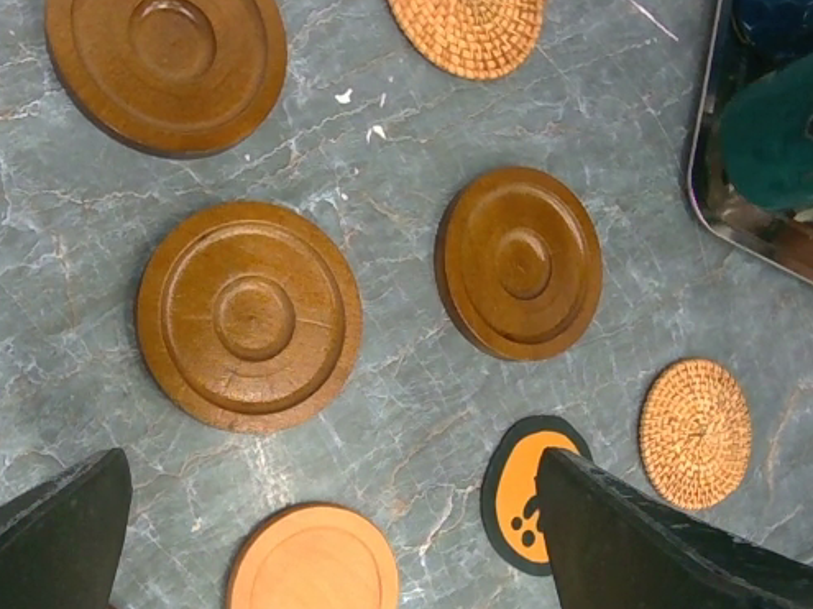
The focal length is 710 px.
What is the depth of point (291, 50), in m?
0.356
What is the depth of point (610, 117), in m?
0.441
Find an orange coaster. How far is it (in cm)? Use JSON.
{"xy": [312, 586], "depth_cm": 34.8}
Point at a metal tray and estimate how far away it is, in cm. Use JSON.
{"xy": [738, 224], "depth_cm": 48.0}
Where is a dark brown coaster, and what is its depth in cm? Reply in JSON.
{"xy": [168, 45], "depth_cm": 32.5}
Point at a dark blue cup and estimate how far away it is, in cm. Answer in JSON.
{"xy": [797, 12], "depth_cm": 45.4}
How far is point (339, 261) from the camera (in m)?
0.351
